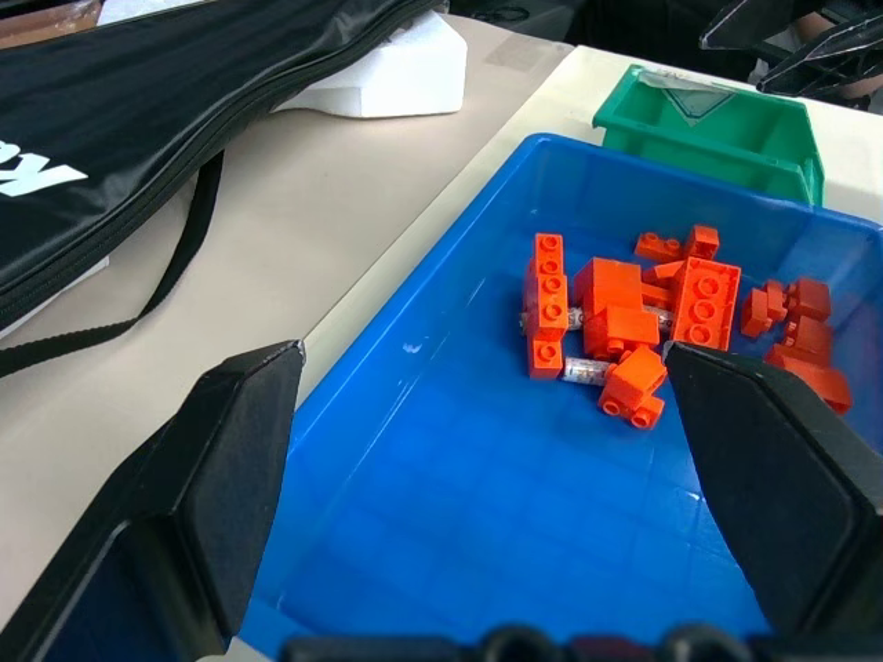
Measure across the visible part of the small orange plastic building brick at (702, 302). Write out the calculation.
True size ≈ 3.4 cm
Endpoints: (676, 298), (734, 308)
Size in the image = √((734 − 676)² + (308 − 298)²) = 59 px
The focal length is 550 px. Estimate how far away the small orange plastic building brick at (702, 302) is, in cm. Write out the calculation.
Distance = focal length × true size ÷ size in the image = 550 × 3.4 ÷ 59 = 31.7 cm
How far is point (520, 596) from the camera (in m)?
0.22
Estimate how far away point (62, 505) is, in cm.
23.1
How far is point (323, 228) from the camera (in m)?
0.38
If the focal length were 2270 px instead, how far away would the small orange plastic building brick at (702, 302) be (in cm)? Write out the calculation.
Distance = focal length × true size ÷ size in the image = 2270 × 3.4 ÷ 59 = 130.8 cm
